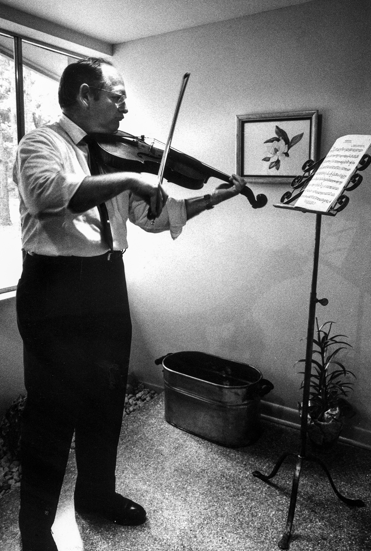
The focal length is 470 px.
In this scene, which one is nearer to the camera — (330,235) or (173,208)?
(173,208)

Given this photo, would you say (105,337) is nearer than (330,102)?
Yes

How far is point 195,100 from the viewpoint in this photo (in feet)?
9.04

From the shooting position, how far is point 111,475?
2008mm

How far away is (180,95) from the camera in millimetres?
1398

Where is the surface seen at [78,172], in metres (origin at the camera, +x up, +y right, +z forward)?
(0.38, -0.40, 1.70)

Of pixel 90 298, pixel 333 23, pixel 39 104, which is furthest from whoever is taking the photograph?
pixel 39 104

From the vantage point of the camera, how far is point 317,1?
229 centimetres

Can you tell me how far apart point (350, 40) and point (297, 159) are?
0.62m

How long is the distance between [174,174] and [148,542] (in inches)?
57.5

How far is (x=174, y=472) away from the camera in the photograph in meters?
2.35

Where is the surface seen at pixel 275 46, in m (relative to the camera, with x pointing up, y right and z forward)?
(1.23, 0.48, 2.45)

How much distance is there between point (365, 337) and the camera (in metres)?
2.47

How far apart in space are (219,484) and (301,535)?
1.46ft

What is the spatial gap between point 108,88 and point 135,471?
179cm

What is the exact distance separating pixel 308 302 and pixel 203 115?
1260 millimetres

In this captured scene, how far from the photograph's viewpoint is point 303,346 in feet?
8.70

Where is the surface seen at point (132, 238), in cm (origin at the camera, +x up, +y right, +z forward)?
(26, -37, 321)

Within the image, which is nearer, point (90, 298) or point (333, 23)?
point (90, 298)

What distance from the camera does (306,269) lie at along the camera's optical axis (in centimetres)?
258

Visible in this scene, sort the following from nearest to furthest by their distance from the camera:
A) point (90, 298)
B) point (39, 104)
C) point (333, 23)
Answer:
point (90, 298)
point (333, 23)
point (39, 104)

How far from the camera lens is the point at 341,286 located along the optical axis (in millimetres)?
2492

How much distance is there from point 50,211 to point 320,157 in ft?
5.07
